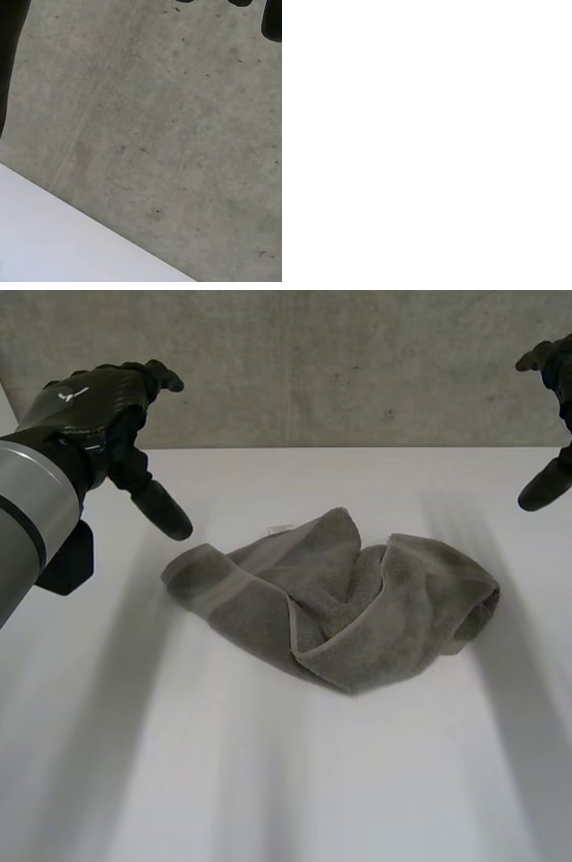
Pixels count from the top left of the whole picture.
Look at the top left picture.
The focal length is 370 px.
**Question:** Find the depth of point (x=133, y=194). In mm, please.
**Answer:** Close to 710 millimetres.

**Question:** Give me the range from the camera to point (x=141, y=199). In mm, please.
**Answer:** It's 706 millimetres away.

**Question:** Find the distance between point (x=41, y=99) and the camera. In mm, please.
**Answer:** Roughly 751 millimetres.

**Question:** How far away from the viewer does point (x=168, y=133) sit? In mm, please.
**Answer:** Estimated at 682 millimetres.

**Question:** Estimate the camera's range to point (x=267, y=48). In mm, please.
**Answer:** Close to 621 millimetres.

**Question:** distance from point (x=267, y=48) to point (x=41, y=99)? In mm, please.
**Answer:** They're about 439 millimetres apart.

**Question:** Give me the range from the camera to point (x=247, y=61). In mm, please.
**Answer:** I'd say 632 millimetres.

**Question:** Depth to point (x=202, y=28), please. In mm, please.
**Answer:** It's 650 millimetres away.

